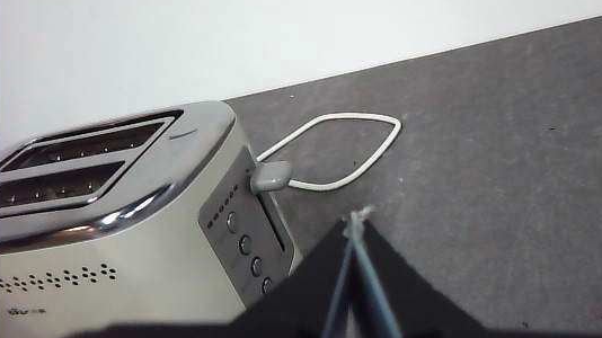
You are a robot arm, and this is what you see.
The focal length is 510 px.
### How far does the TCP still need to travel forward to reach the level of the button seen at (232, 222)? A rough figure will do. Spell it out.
One hundred eighty-one millimetres

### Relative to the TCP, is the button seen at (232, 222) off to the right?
No

